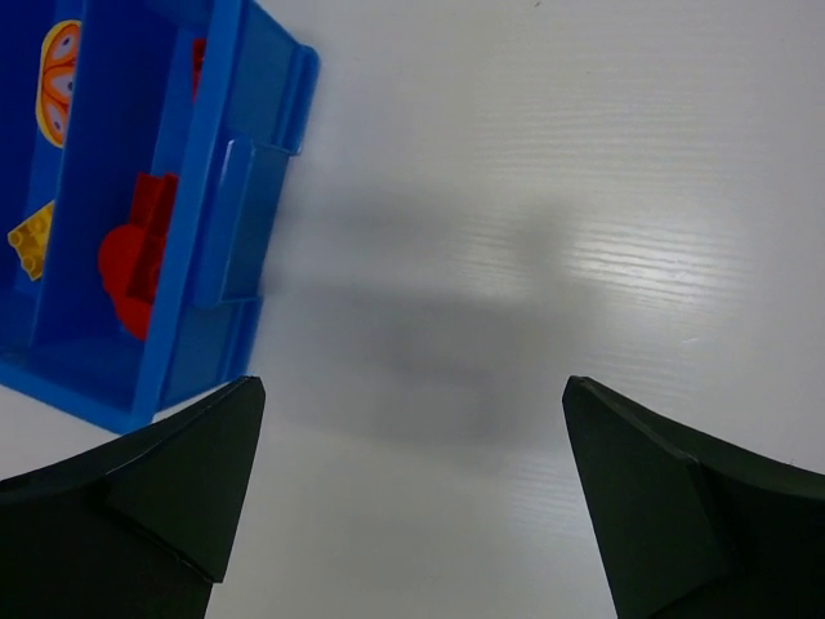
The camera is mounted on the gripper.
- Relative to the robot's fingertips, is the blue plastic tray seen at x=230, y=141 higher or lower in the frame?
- higher
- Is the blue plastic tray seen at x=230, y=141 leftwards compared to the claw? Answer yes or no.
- yes
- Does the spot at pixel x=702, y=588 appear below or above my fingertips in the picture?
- below
